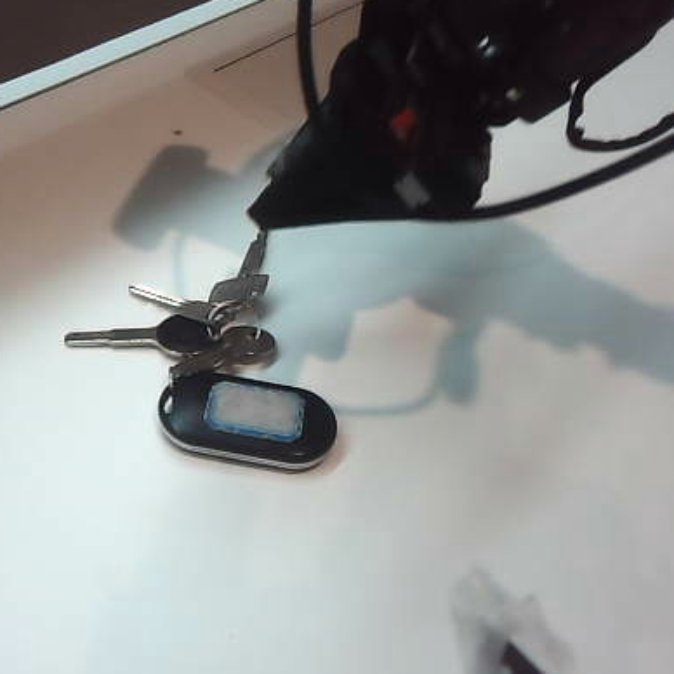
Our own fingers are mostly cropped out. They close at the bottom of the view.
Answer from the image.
Is the gripper going to be short of the fob at (223, 416) even after moving 20 inches in the direction it points?
[a] No
[b] Yes
a
